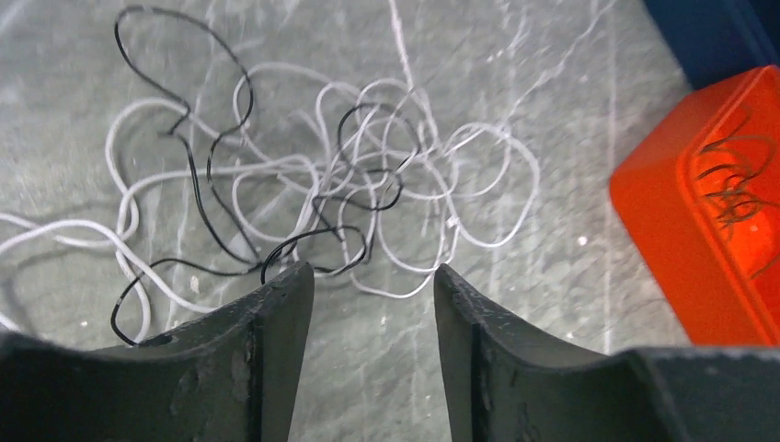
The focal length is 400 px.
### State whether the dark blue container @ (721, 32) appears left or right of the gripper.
right

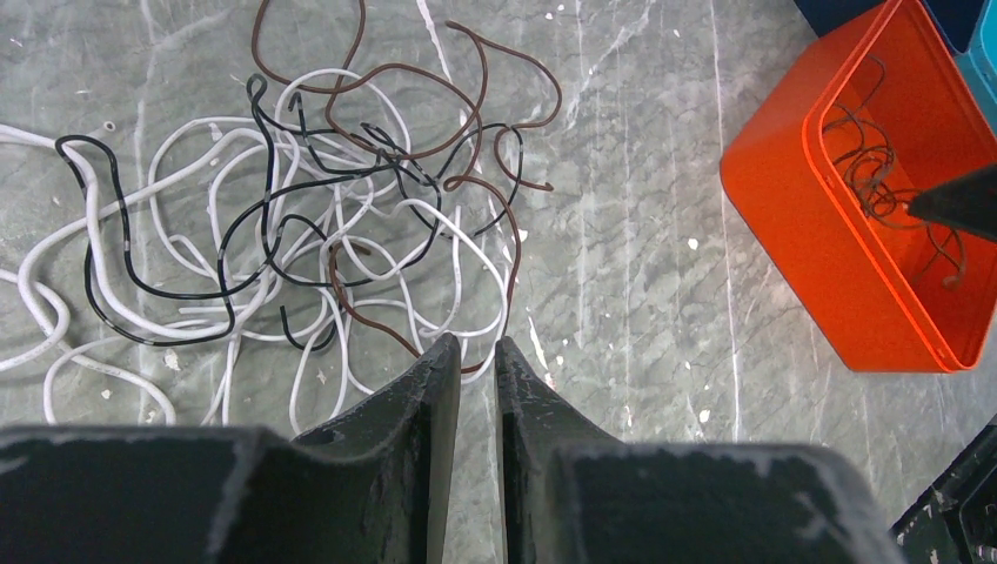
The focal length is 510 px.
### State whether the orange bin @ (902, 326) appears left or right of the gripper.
right

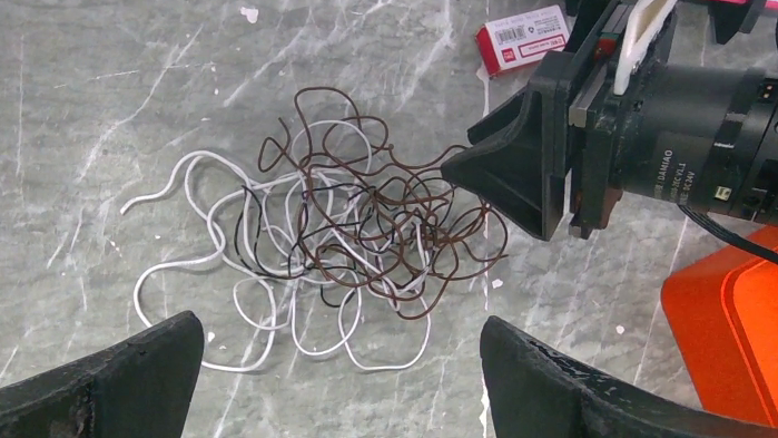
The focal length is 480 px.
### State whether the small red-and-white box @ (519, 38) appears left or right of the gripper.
right

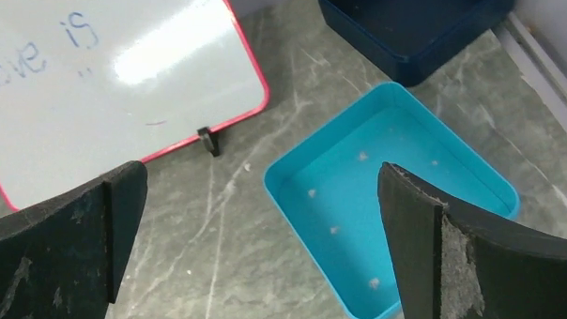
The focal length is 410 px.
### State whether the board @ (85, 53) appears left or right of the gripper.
left

